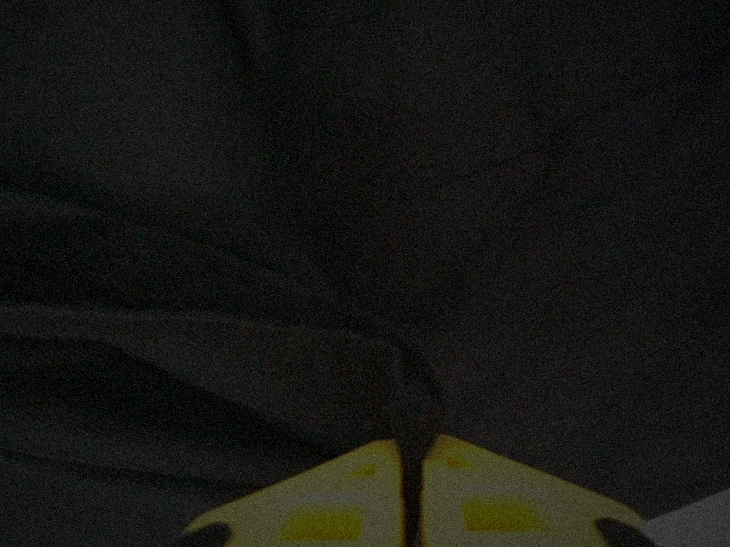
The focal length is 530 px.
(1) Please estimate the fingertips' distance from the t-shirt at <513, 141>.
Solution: Looks like 8.7 cm.
